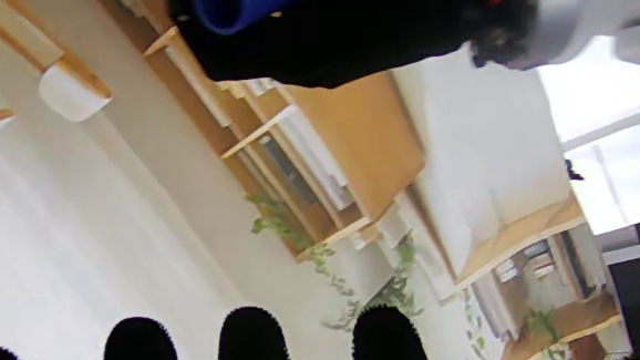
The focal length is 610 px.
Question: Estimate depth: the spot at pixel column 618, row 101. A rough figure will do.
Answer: About 166 centimeters

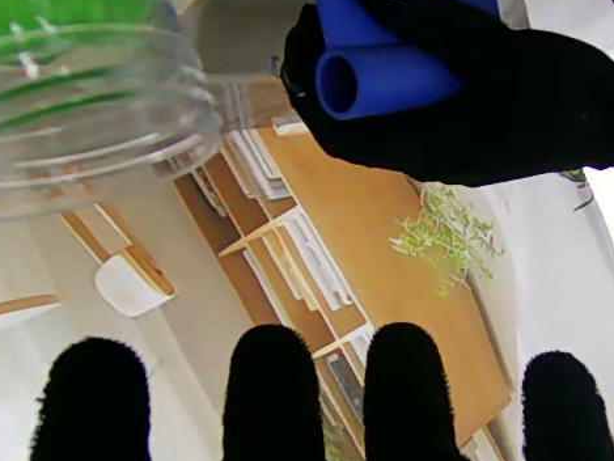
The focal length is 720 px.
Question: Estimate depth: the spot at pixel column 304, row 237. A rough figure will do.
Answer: About 67 centimeters

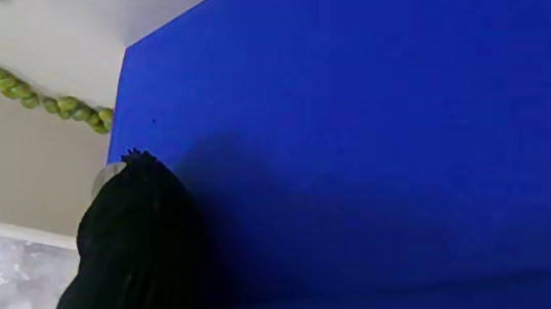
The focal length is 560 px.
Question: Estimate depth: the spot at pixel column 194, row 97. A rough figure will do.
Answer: About 13 centimeters

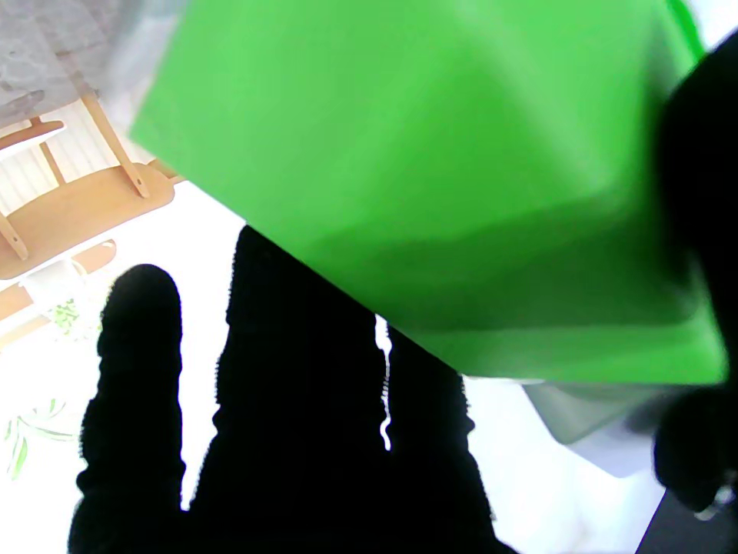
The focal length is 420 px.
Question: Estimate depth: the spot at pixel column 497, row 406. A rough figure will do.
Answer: About 56 centimeters

